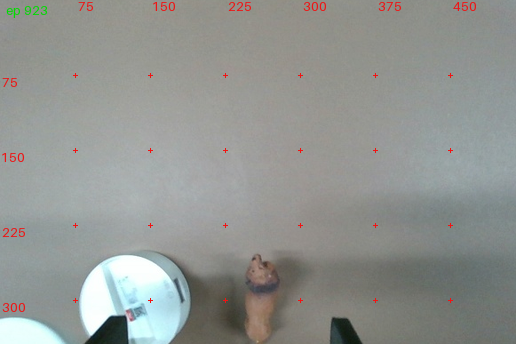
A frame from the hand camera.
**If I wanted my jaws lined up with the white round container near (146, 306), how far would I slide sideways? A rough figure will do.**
left 10 centimetres

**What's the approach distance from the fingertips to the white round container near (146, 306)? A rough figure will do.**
roughly 21 centimetres

